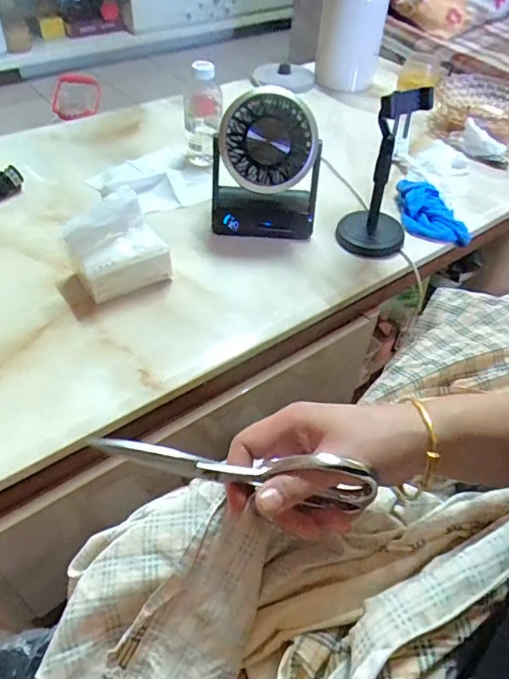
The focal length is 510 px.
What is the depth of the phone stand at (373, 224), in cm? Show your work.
Edges: (400, 91), (365, 257)
Physical size ≈ 24.8 cm
Apparent size = √((400 − 365)² + (257 − 91)²) = 170 px
Depth = focal length × physical size / apparent size = 510 × 24.8 / 170 = 74.4 cm
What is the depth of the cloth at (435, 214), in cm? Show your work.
Edges: (405, 179), (459, 246)
Physical size ≈ 14.8 cm
Apparent size = √((459 − 405)² + (246 − 179)²) = 86 px
Depth = focal length × physical size / apparent size = 510 × 14.8 / 86 = 87.8 cm
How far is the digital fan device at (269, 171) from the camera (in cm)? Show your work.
Edges: (266, 87), (266, 237)
Physical size ≈ 22.9 cm
Apparent size = 237 − 87 = 150 px
Depth = focal length × physical size / apparent size = 510 × 22.9 / 150 = 77.9 cm
